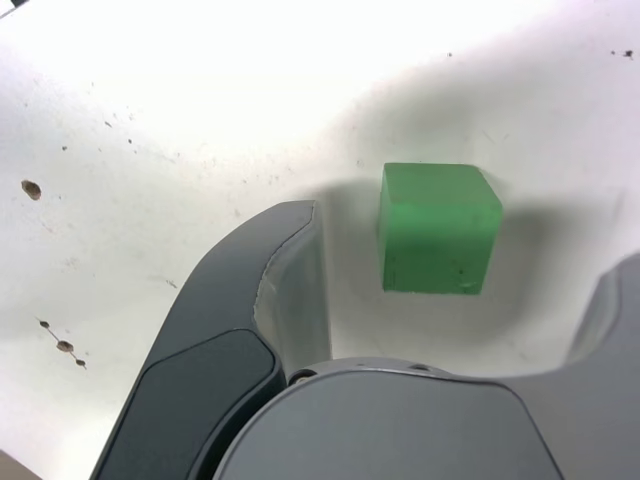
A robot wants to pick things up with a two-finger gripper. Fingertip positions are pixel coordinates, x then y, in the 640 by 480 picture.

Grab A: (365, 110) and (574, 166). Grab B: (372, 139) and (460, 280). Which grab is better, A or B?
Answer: B

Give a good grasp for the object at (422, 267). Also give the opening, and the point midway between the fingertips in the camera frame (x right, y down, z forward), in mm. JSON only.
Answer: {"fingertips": [[354, 212], [498, 216]], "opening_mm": 59, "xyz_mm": [45, -11, 162]}

